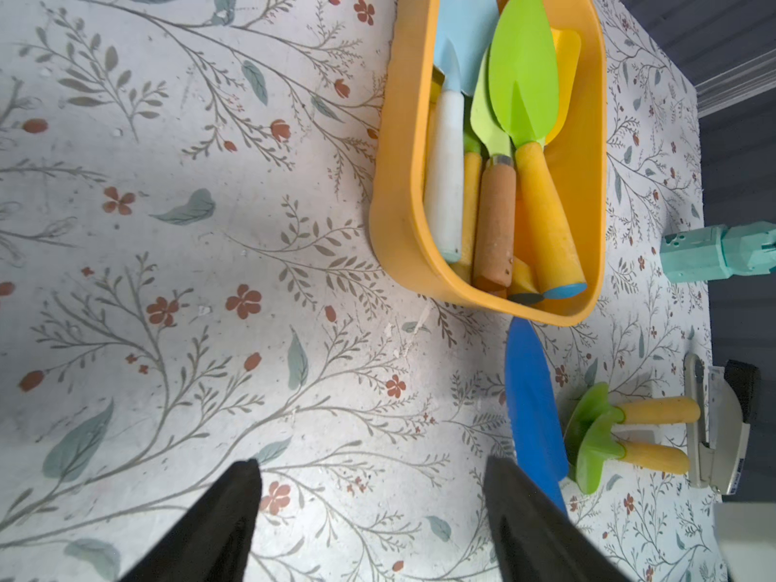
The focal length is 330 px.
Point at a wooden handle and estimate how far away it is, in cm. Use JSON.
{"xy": [493, 261], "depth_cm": 19.5}
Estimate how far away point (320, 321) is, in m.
0.185
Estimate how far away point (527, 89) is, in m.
0.227
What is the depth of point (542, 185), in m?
0.215
